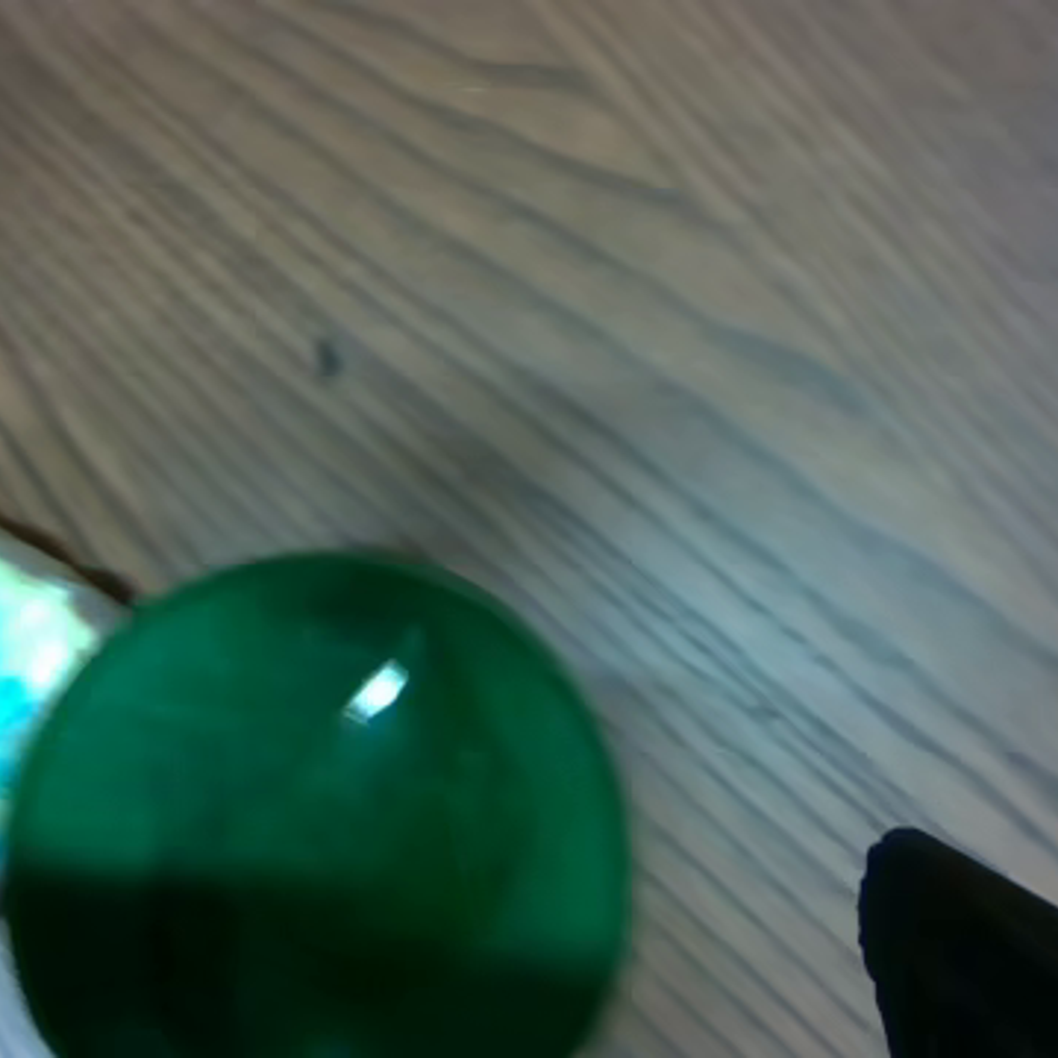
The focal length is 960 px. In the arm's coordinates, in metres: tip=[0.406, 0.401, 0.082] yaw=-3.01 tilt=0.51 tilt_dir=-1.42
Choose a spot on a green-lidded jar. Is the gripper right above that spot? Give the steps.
Green-lidded jar: at (315, 871)
Spot straight below the gripper: (434, 869)
Error right in the image ≈ -0.012 m
Error up in the image ≈ 0.000 m
Image right, in the arm's axes = (cos(yaw), sin(yaw)) = (cos(-3.01), sin(-3.01)) = (-0.991, -0.131)
Image up, in the arm's axes = (-sin(yaw), cos(yaw)) = (0.131, -0.991)
Move = error right * image right + error up * image up = -0.012 * (-0.991, -0.131) + 0.000 * (0.131, -0.991) = (0.012, 0.002) m
Target = tip + move = (0.406, 0.401) + (0.012, 0.002) = (0.418, 0.403) m
Distance to move = sqrt(0.012^2 + 0.002^2) = 0.012 m
Lined up (within 0.02 m)? 0.012 < 0.02, so yes
